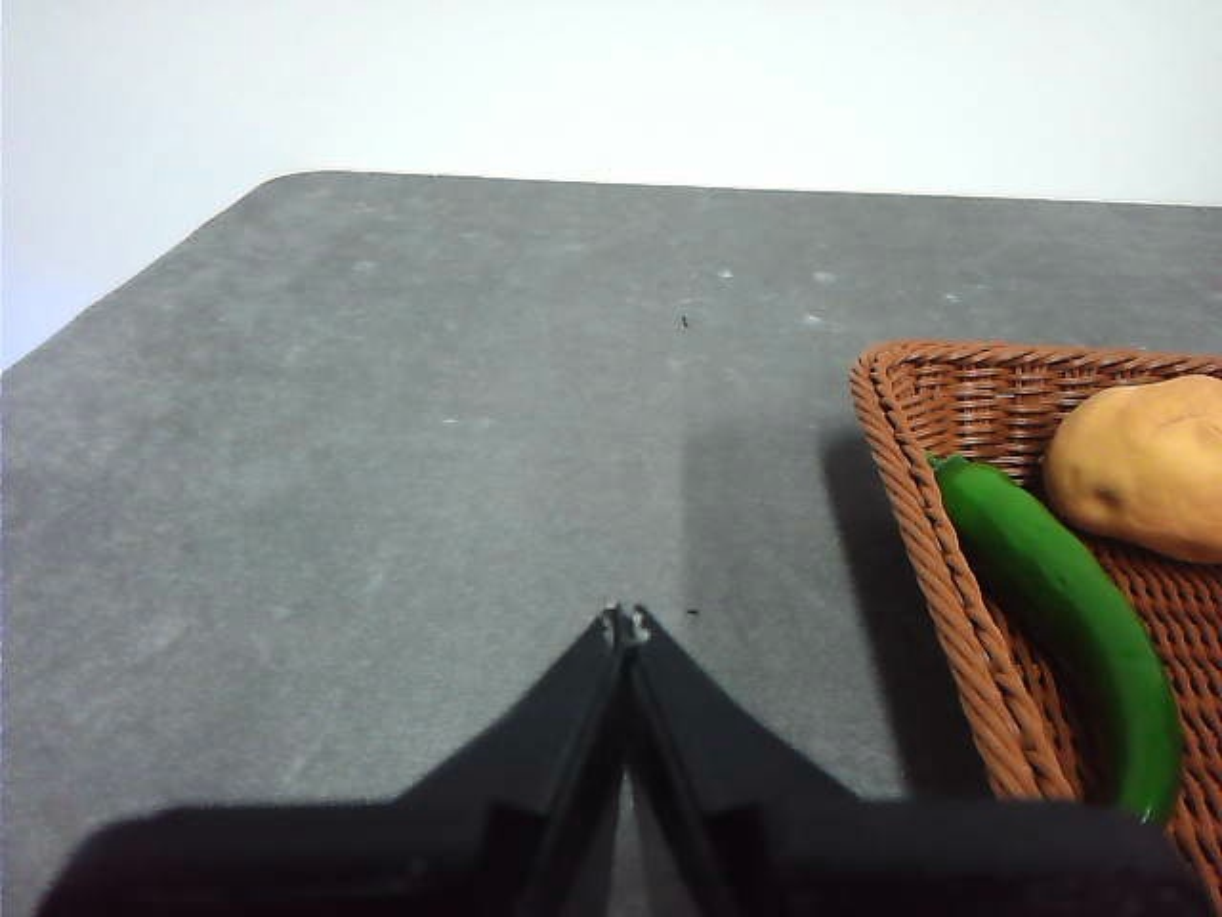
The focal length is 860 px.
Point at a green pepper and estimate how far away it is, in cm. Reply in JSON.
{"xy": [1045, 577], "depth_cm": 26.9}
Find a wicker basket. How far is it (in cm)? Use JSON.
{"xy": [982, 400], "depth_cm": 35.3}
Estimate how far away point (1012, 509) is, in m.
0.292
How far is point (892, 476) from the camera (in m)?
0.275
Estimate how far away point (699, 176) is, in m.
0.743
